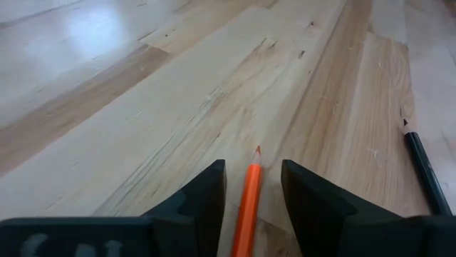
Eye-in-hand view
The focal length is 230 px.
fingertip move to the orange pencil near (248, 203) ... Left: 2mm / down: 9mm / back: 12mm.
